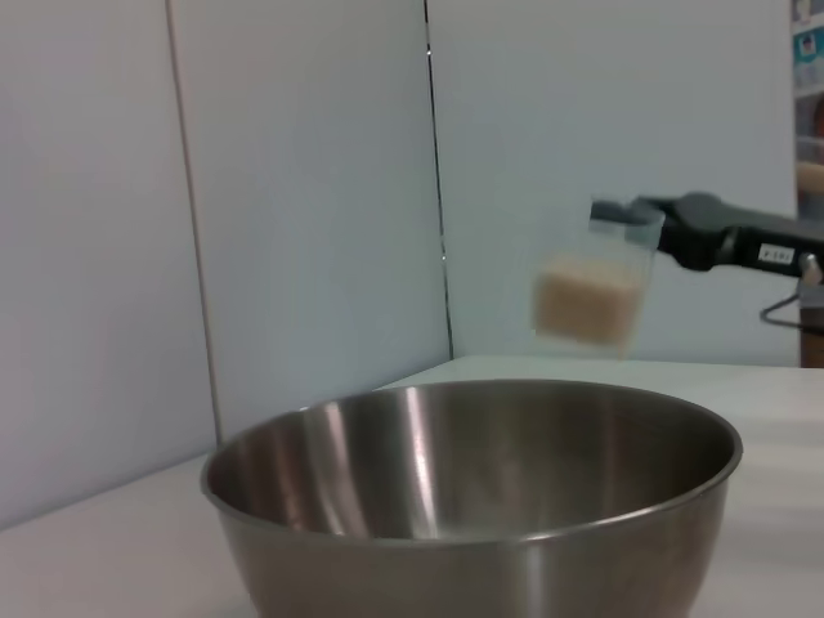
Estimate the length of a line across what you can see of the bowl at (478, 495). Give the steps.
Physical size ≈ 18.5 cm
Edge pixels: (209, 498), (725, 498)
Size in the image = 725 - 209 = 516 px
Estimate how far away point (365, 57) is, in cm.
83.3
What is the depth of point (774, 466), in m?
0.522
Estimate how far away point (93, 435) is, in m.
0.583
